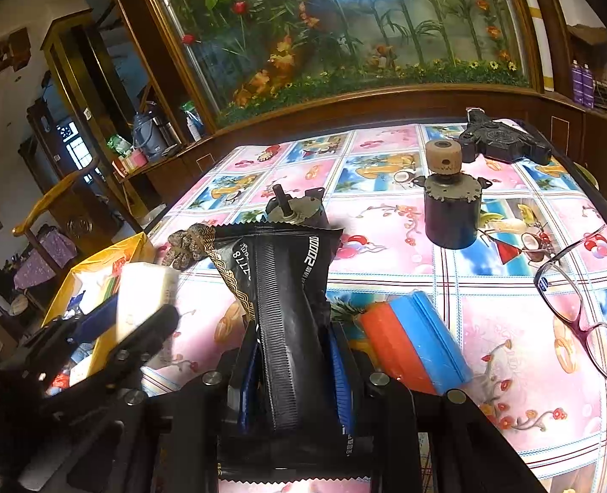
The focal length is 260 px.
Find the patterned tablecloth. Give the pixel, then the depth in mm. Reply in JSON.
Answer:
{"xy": [381, 264], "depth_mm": 237}

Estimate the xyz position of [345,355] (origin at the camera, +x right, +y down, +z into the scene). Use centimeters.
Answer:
(1.6, 4.0, 8.9)

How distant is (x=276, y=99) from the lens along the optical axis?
4.040ft

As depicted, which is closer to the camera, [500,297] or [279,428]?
[279,428]

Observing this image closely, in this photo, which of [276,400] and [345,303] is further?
[345,303]

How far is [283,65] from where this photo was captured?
108.1cm

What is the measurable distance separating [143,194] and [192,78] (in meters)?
1.177

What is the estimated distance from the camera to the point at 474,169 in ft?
1.023

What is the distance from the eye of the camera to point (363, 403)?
67 millimetres

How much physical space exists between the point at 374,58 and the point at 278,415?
1.359 meters

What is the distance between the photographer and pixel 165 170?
4.954ft

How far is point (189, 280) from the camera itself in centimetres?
31.5

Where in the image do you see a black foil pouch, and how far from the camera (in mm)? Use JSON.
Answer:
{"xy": [283, 307], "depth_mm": 104}

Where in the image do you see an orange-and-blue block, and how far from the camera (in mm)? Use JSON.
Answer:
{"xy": [415, 341], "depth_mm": 152}

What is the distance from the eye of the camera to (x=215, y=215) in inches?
17.08

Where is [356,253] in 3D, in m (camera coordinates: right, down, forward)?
(0.053, 0.007, 0.259)

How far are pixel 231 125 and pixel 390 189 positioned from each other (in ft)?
4.368

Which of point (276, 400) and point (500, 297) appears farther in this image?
point (500, 297)

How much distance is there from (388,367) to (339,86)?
1311mm

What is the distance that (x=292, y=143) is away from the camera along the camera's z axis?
2.034ft
